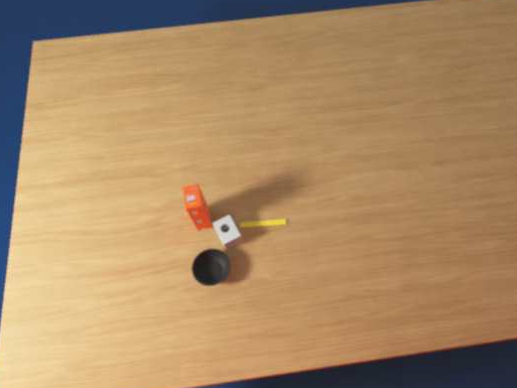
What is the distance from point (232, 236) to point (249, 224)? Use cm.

7

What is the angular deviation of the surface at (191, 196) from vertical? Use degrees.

90

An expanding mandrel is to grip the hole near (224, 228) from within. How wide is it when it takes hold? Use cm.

2

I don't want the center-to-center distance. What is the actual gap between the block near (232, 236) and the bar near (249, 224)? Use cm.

1

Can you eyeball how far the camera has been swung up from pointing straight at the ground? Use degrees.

25

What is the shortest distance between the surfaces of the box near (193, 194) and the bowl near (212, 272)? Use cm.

6

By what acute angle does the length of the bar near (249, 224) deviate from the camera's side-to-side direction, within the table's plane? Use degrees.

3

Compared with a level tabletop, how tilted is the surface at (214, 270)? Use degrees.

0

